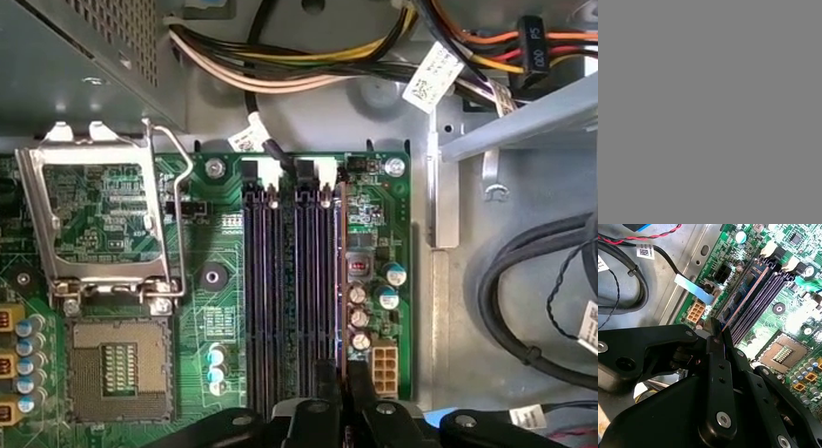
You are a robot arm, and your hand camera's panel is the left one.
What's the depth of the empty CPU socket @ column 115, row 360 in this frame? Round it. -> Approximately 19 cm.
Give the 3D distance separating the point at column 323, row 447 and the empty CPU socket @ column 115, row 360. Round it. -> My estimate is 12 cm.
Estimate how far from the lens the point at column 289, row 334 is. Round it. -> Its depth is about 18 cm.
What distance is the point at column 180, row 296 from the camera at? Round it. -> The depth is 18 cm.
